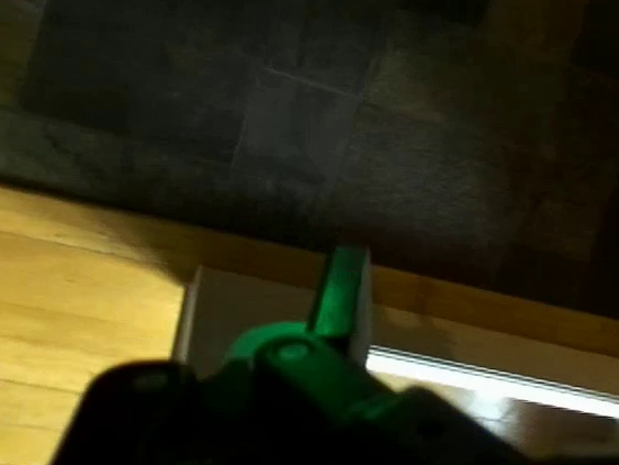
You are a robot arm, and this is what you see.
<question>What's the depth to pixel 37,235?
A: 9.720m
B: 1.173m
C: 2.374m
D: 4.804m</question>
<answer>B</answer>
<question>What distance is there between pixel 18,21 and the wooden threshold seen at 486,306?
A: 0.772m
B: 0.367m</question>
<answer>A</answer>
<question>Where along the depth axis is pixel 48,392, counting from the camera?
A: 2.117m
B: 0.414m
C: 1.229m
D: 0.714m</question>
<answer>C</answer>
<question>Has the wooden threshold seen at 486,306 got more than 3m of space between it and the camera?
A: No
B: Yes</question>
<answer>A</answer>
<question>Distance between pixel 77,195 and pixel 48,392 please
A: 0.143m
B: 0.286m
C: 0.102m
D: 0.202m</question>
<answer>B</answer>
<question>How far away does pixel 611,101 sit from the point where this was shot?
A: 0.580m
B: 1.212m</question>
<answer>B</answer>
<question>distance camera pixel 77,195
A: 1.177m
B: 0.549m</question>
<answer>A</answer>
<question>Looking at this photo, what's the depth of pixel 324,118?
A: 1.882m
B: 3.001m
C: 0.740m
D: 1.180m</question>
<answer>D</answer>
